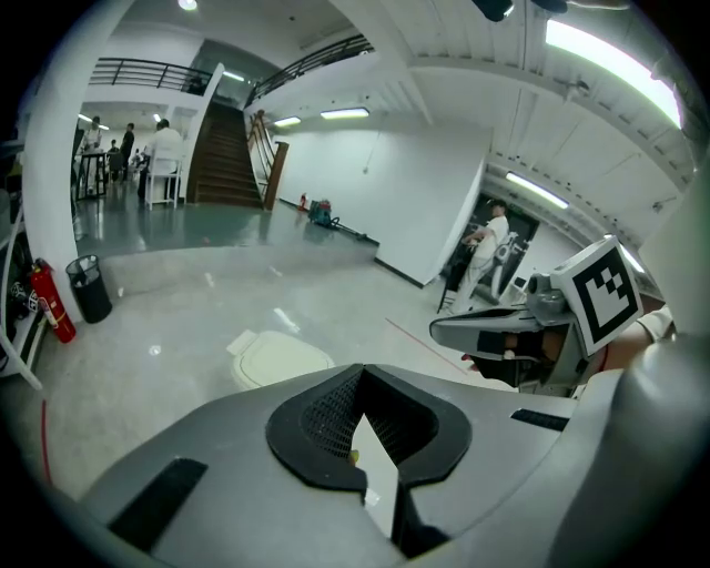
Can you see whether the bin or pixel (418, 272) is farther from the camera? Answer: pixel (418, 272)
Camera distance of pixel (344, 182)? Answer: 10.5 feet
